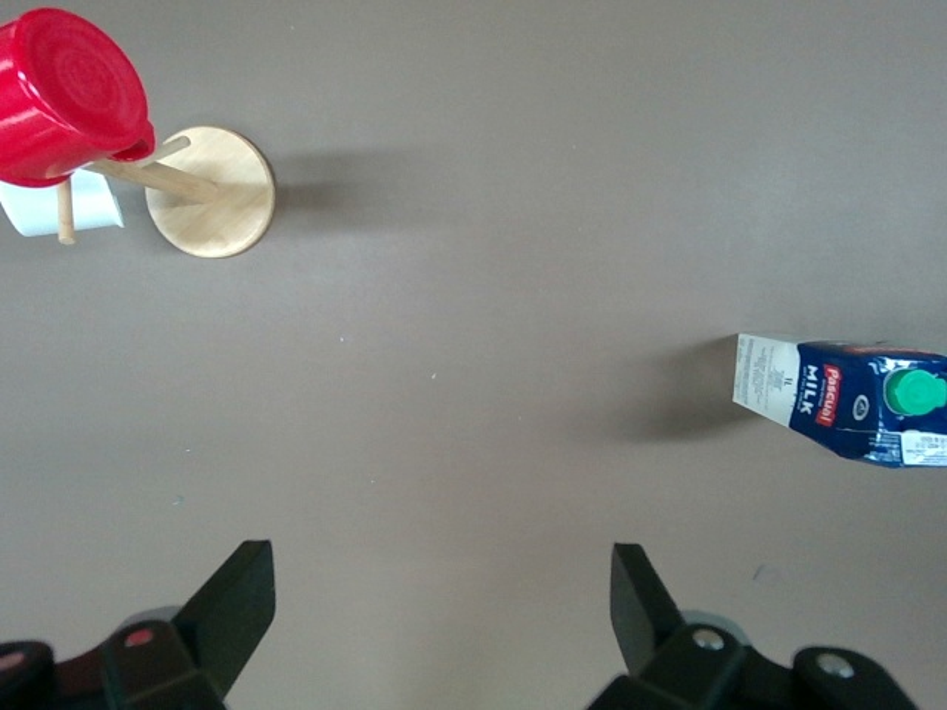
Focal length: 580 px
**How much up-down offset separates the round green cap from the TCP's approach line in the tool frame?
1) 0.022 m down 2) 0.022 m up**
2

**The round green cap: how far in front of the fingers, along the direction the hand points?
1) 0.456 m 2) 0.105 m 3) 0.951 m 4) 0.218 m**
4

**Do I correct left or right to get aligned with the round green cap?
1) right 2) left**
1

